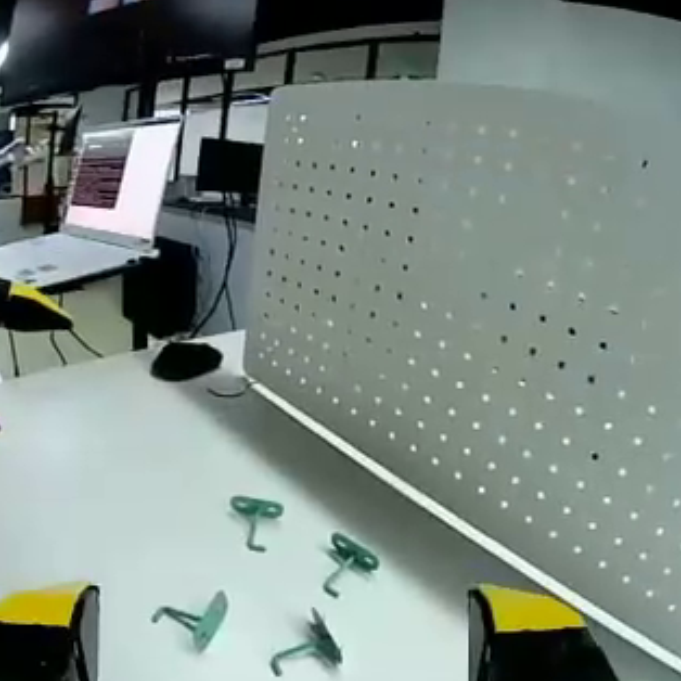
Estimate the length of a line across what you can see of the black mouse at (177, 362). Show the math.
True size ≈ 9.0 cm
Opposite edges: (155, 362), (220, 362)
Apparent size = 220 − 155 = 65 px
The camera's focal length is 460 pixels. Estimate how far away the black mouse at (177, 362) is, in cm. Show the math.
Depth = focal length × true size / apparent size = 460 × 9.0 / 65 = 63.7 cm
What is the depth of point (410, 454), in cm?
41.3
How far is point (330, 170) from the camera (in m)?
0.416
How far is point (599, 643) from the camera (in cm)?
25.2
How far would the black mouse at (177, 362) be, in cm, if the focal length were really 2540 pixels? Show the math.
Depth = focal length × true size / apparent size = 2540 × 9.0 / 65 = 351.7 cm
